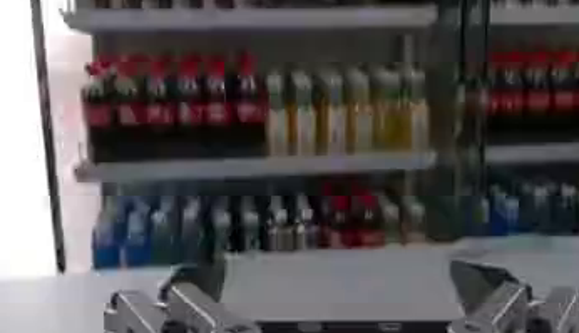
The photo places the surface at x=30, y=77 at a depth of 1.9 m.
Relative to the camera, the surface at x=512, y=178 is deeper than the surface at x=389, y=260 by 0.9 m.
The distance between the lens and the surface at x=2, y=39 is 1.8 m.
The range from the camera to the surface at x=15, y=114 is 1.9 m.
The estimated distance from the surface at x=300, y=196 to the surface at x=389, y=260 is 0.8 m.
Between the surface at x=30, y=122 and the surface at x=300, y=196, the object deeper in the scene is the surface at x=30, y=122.
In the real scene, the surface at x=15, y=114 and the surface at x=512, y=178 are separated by 1.6 m, point to point.
